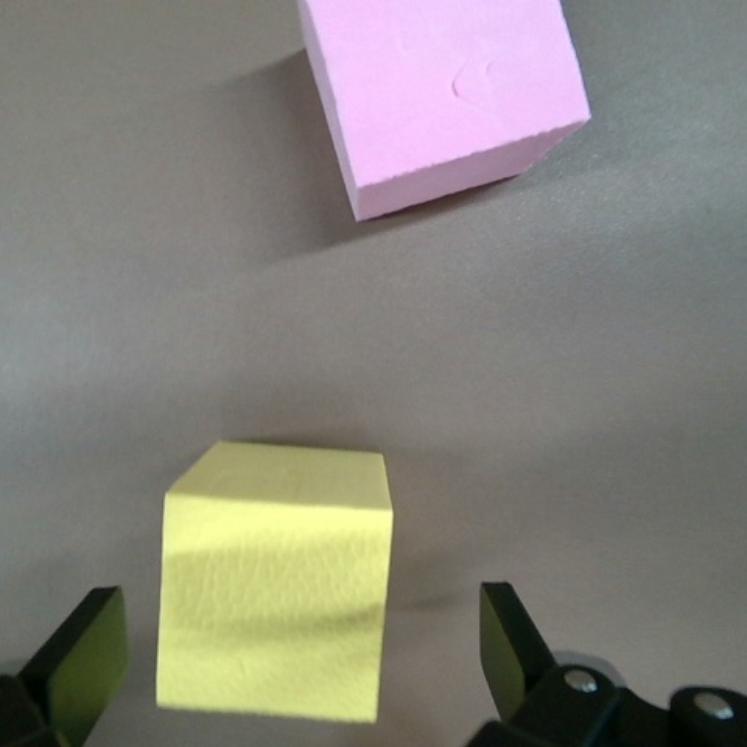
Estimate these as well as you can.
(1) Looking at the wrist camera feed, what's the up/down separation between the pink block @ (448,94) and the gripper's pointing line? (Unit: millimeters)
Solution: up: 129 millimetres
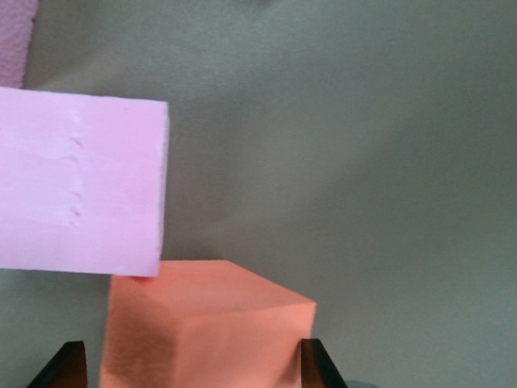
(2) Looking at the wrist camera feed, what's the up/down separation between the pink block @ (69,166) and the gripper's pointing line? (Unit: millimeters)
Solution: up: 80 millimetres
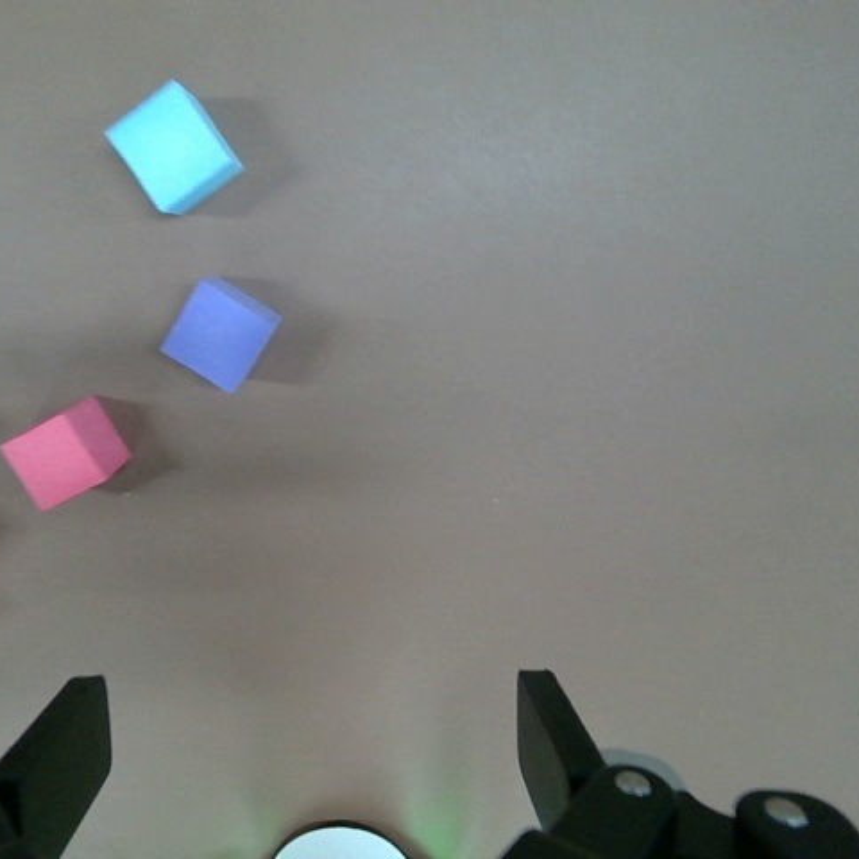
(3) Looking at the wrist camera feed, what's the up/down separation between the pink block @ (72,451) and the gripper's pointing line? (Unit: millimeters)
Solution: up: 4 millimetres
